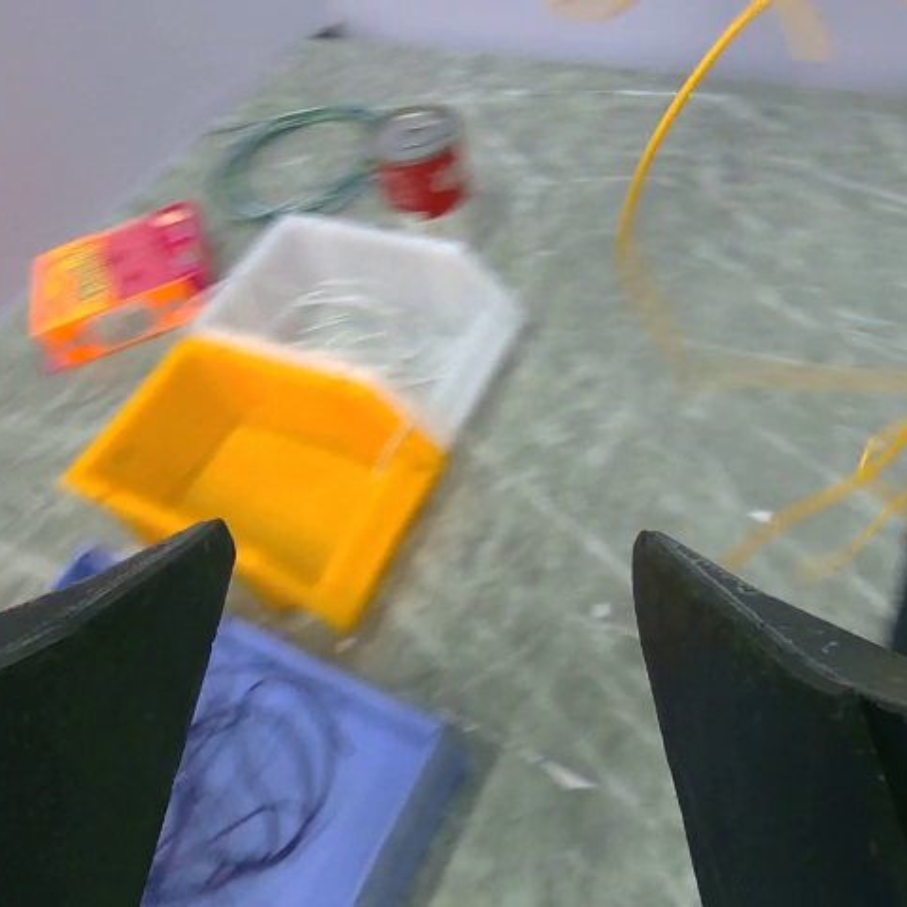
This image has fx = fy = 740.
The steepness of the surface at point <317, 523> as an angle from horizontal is 1 degree.
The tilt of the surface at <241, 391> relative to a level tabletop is 89 degrees.
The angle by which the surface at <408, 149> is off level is 2 degrees.
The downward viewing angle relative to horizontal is 54 degrees.
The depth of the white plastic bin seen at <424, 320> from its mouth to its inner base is 75 mm.
